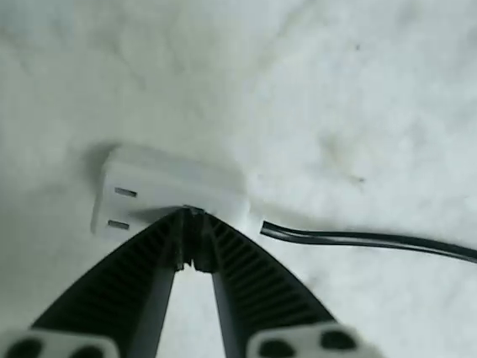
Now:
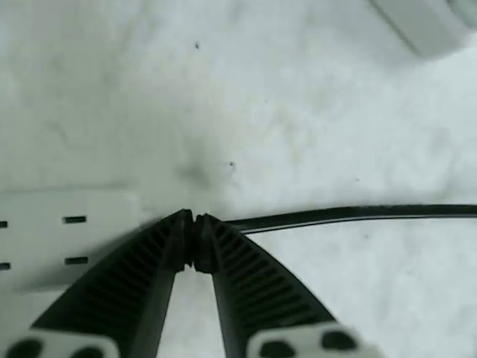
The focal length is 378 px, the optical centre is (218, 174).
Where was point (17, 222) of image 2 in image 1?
[144, 194]
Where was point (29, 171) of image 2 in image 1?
[160, 151]
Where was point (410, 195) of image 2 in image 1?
out of view
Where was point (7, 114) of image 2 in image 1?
[149, 94]
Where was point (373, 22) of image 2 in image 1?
out of view
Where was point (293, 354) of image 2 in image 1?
on the gripper
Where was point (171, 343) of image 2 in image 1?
hidden
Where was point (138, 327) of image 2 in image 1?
on the gripper
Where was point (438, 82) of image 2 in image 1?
out of view
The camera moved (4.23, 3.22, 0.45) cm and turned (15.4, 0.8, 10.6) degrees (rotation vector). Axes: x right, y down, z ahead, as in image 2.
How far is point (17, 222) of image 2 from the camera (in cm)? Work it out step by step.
Match in image 1: (144, 194)
Lens distortion: small
With the camera's turn undone = (144, 194) rotated by (-15.4, -0.8, -10.6) degrees = (149, 315)
Shift in x = 149 - 17 = 132 px
Pixels from centre = 149 - 218 = -69 px
Depth = (focal length * move right - pixels from centre * move ahead) / shift = (378 * 4.23 - (-69) * 0.45) / 132 = (1598.94 - (-31.05)) / 132 = 1629.99 / 132 = 12.3 cm
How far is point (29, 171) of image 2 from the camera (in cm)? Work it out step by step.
Match in image 1: (160, 151)
Lens distortion: small
With the camera's turn undone = (160, 151) rotated by (-15.4, -0.8, -10.6) degrees = (159, 265)
Shift in x = 159 - 29 = 130 px
Pixels from centre = 159 - 218 = -59 px
Depth = (focal length * move right - pixels from centre * move ahead) / shift = (378 * 4.23 - (-59) * 0.45) / 130 = (1598.94 - (-26.55)) / 130 = 1625.49 / 130 = 12.5 cm
